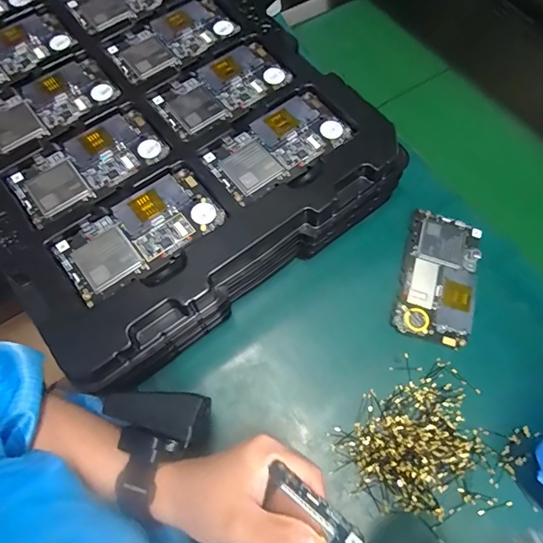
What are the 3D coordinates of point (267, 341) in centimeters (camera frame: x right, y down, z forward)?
(-0.3, 6.1, 34.8)

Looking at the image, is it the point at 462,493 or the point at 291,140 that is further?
the point at 291,140

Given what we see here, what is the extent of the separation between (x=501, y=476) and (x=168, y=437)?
0.833 feet

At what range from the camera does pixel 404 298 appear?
14.10 inches

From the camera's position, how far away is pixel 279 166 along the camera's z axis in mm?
348

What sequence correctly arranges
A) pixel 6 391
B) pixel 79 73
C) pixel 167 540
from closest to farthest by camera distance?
1. pixel 6 391
2. pixel 167 540
3. pixel 79 73

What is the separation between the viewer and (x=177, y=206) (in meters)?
0.330

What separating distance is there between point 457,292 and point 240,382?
0.209 metres

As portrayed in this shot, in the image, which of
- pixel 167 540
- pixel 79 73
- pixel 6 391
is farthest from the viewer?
pixel 79 73

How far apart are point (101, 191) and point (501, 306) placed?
0.365 m

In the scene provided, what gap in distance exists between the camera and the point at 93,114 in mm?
364

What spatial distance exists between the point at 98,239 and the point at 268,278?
148 mm

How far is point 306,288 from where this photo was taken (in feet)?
1.203

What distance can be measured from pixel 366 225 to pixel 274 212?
0.114 m

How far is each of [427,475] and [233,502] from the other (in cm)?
15.6

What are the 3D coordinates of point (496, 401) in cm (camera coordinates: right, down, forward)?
(18.5, 10.7, 33.0)

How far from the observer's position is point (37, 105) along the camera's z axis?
370 millimetres

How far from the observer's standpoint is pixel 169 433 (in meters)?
0.265

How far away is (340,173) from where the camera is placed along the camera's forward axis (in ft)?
1.097

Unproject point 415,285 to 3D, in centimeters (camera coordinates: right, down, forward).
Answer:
(12.9, 1.3, 36.0)

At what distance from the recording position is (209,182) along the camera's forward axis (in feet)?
1.121

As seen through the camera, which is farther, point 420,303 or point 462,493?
point 420,303
